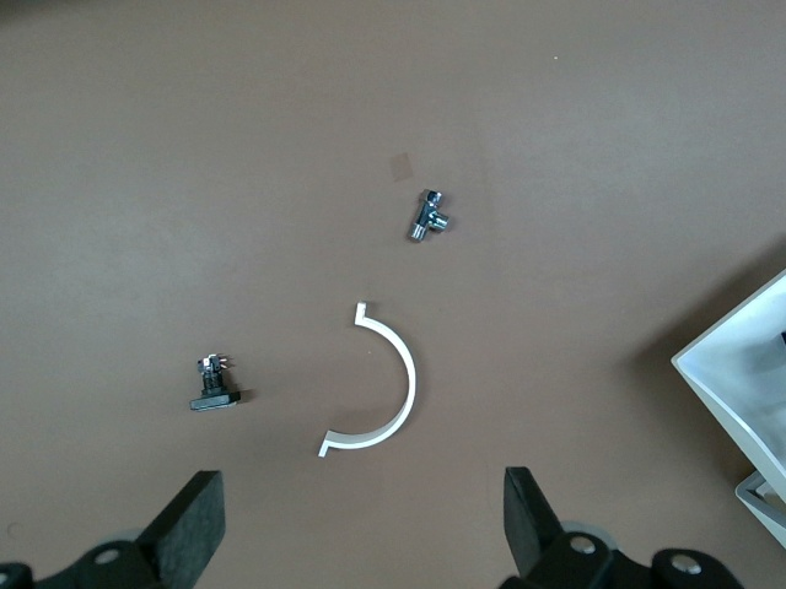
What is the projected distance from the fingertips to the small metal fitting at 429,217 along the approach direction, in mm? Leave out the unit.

387

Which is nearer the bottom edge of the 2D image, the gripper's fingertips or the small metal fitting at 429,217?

the gripper's fingertips

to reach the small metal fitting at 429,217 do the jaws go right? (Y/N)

Y

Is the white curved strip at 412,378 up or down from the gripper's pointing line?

down

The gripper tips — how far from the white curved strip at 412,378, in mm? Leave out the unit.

398

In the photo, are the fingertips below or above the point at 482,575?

above

